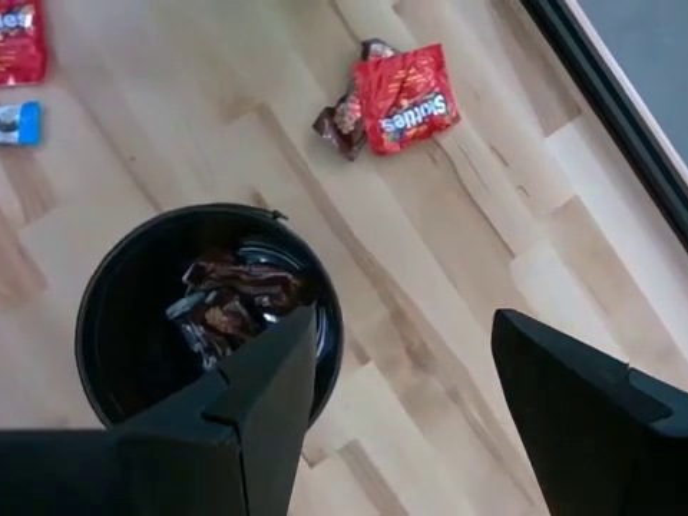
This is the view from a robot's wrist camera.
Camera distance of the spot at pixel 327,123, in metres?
0.366 metres
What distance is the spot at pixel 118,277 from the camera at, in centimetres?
27.7 centimetres
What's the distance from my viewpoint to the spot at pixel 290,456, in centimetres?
8.5 centimetres
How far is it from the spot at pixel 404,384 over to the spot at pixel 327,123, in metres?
0.216 metres
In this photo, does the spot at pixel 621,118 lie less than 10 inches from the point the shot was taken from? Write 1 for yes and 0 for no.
0
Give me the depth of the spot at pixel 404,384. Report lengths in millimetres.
374 millimetres
